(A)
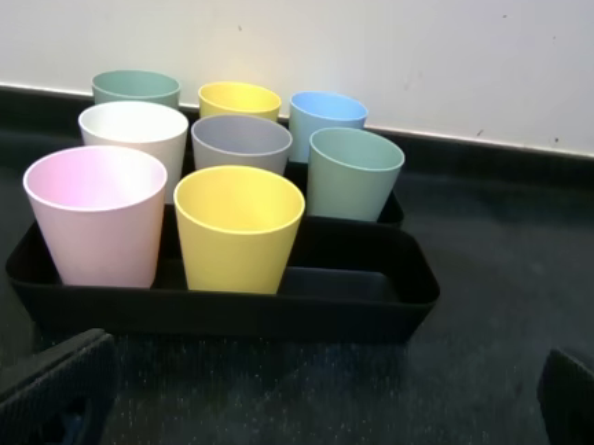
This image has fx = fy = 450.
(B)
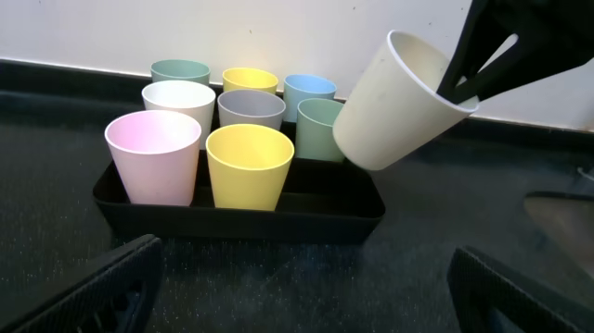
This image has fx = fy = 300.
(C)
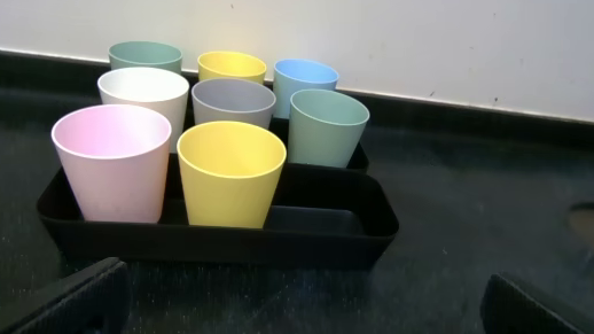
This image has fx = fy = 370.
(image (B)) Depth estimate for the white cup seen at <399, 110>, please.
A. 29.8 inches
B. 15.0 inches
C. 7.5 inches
C
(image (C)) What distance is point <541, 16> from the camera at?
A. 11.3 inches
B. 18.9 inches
B
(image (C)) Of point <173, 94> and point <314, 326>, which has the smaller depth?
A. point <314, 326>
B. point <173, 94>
A
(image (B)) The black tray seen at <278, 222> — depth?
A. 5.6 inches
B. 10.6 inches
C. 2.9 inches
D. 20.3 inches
B
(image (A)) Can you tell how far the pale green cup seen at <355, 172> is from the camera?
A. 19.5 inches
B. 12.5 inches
B
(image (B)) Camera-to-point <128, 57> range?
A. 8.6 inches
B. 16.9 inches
B
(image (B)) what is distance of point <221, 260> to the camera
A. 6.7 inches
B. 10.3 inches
B
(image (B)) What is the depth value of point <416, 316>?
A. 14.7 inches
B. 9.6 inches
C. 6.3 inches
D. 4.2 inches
B
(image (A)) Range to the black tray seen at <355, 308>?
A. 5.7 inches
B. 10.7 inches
B
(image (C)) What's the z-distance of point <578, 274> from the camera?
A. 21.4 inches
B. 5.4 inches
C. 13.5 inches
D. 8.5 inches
C
